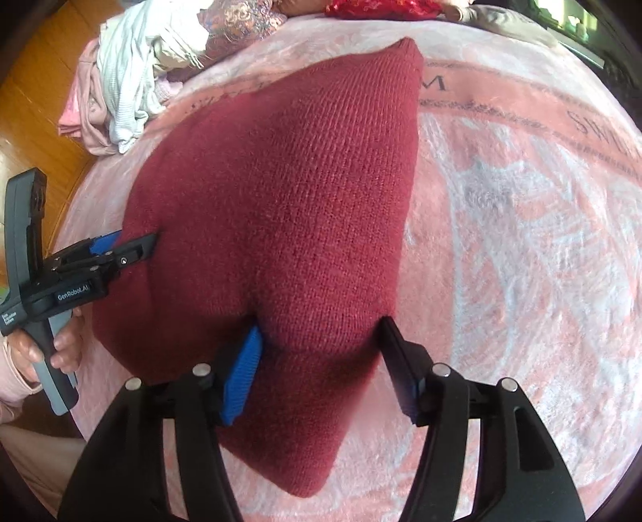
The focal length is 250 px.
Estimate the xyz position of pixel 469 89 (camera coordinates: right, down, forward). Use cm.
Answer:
(14.9, -17.7, 16.8)

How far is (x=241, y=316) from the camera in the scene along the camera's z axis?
109 mm

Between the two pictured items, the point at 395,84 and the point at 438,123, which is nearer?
the point at 395,84

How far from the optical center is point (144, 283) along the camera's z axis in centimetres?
14.5

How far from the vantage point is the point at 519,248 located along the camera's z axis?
0.360 feet

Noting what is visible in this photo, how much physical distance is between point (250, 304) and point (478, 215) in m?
0.14

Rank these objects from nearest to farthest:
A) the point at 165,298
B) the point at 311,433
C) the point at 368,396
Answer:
the point at 311,433, the point at 368,396, the point at 165,298

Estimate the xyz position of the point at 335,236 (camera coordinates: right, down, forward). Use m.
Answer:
(0.006, -0.011, 0.098)

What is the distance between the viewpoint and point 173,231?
0.452 feet

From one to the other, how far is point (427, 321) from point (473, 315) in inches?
1.03

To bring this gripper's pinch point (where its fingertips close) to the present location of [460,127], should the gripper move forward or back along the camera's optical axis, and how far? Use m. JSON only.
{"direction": "forward", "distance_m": 0.023}

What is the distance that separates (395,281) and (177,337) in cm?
12.4

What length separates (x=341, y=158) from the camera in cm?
10.1

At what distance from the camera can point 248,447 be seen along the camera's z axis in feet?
0.29

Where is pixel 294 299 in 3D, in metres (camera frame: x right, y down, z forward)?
(-0.010, 0.013, 0.096)

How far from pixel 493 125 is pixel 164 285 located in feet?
0.90

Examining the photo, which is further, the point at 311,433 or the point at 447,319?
the point at 447,319

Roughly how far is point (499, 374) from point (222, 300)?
147 millimetres

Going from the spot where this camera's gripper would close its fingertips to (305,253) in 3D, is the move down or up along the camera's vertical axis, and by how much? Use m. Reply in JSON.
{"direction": "up", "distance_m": 0.041}

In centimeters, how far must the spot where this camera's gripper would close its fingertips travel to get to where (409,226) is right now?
7.9

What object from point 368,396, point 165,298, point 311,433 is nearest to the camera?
point 311,433

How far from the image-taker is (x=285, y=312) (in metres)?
0.10

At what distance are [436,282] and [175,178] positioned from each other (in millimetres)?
182

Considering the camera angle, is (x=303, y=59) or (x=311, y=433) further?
(x=303, y=59)

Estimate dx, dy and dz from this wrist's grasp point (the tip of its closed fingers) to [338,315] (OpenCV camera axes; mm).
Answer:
(5, -17, -33)

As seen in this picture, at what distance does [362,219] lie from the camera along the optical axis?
0.332 ft

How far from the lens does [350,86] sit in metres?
0.10
